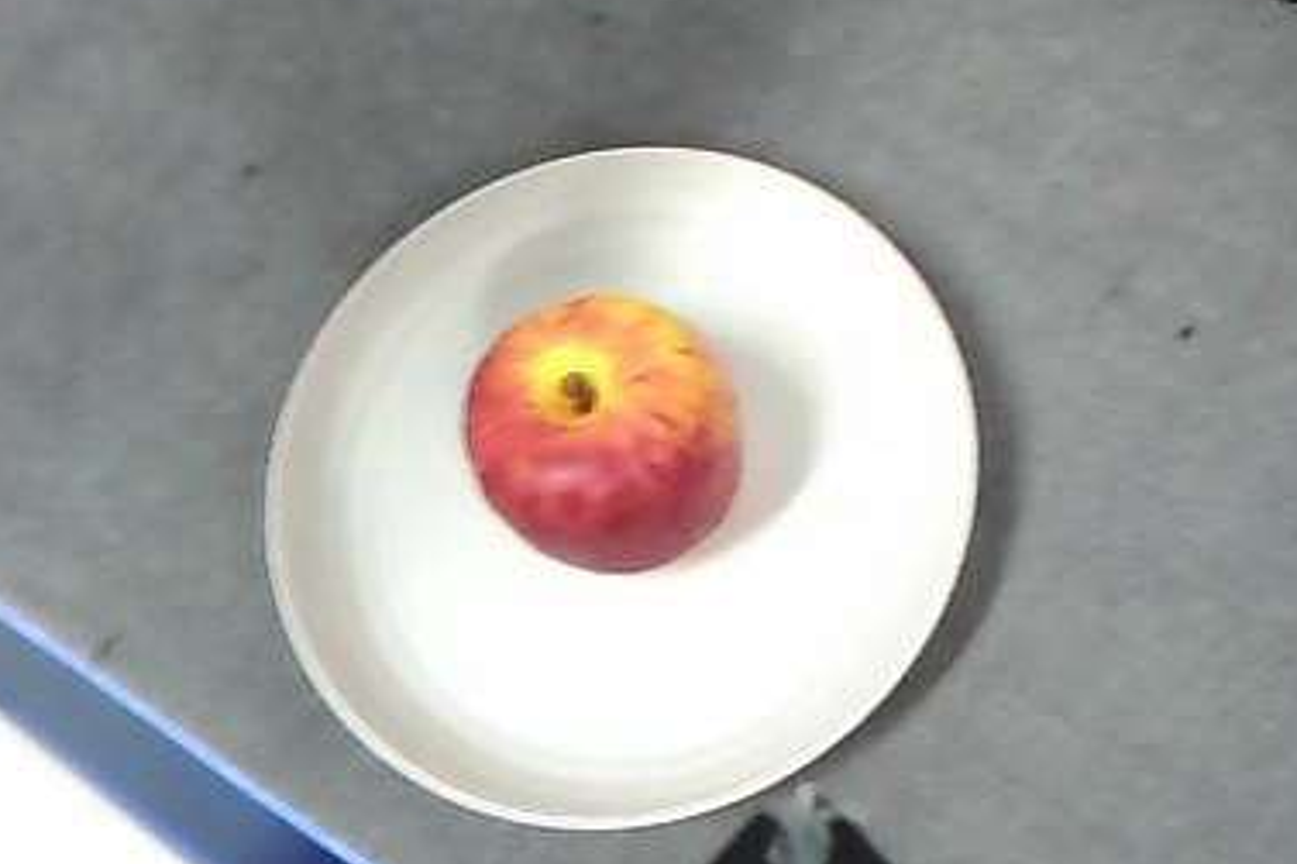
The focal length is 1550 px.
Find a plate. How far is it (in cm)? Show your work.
Position in the image: (548, 690)
Opposite edges: (270, 488), (975, 488)
Apparent span = 975 − 270 = 705 px
Real span ≈ 20.1 cm
Depth = focal length × real span ÷ apparent span = 1550 × 20.1 ÷ 705 = 44.2 cm
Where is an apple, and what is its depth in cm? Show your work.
Position in the image: (600, 404)
Opposite edges: (602, 297), (602, 569)
Apparent span = 569 − 297 = 272 px
Real span ≈ 7.1 cm
Depth = focal length × real span ÷ apparent span = 1550 × 7.1 ÷ 272 = 40.5 cm
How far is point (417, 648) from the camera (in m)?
0.442
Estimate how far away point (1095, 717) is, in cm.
42.6
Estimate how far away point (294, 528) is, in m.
0.444
